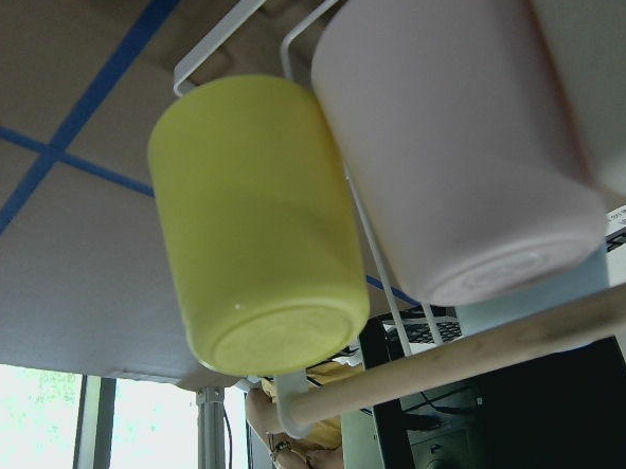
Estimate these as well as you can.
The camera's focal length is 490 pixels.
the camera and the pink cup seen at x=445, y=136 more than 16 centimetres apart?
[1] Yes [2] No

2

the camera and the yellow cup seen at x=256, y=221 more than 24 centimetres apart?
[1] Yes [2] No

2

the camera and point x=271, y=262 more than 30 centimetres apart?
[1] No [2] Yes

1

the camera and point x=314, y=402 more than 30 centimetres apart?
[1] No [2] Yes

1

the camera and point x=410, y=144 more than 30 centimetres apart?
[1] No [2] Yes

1

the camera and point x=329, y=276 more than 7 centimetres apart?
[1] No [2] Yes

2

